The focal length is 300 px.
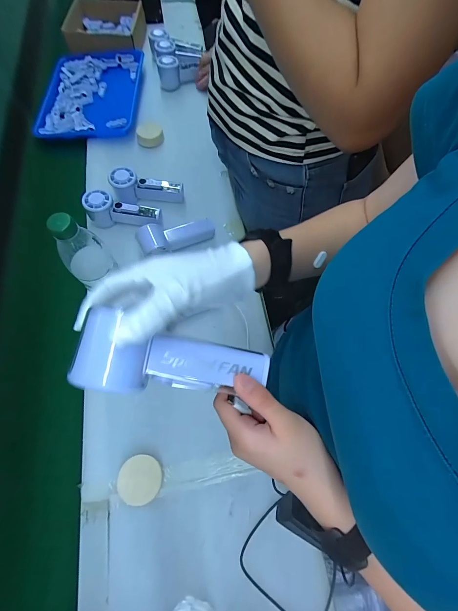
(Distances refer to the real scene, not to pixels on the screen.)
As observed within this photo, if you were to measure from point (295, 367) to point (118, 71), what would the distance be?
0.99 m

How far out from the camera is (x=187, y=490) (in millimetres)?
448

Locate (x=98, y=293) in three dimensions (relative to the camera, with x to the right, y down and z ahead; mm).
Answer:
(-107, -10, 243)

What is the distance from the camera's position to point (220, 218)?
1.05 metres

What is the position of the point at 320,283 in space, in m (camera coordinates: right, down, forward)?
(0.069, -0.016, 0.223)

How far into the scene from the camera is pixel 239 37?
0.38 m

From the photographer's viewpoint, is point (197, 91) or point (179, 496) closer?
point (179, 496)

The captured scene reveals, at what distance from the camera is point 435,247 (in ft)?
0.48

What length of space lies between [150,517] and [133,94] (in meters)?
0.97

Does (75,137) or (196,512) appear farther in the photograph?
(75,137)

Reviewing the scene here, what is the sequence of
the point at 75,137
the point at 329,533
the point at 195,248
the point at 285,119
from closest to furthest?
the point at 329,533
the point at 285,119
the point at 195,248
the point at 75,137

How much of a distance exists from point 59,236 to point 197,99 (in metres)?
0.72

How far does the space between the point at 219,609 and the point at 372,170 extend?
0.68 metres

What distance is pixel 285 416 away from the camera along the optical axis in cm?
23.8

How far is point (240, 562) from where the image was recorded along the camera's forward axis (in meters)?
0.41

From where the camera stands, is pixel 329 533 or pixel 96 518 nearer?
pixel 329 533

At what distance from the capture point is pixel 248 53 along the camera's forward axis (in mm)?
380

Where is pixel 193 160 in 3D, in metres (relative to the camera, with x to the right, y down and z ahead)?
(-0.109, -0.439, 0.897)

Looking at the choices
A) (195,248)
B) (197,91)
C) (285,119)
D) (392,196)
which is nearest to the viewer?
(392,196)

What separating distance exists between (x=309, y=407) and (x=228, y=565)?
0.32 metres

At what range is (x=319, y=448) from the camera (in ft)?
0.77

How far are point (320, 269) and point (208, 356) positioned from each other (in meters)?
0.15

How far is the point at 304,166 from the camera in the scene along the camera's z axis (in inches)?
17.12
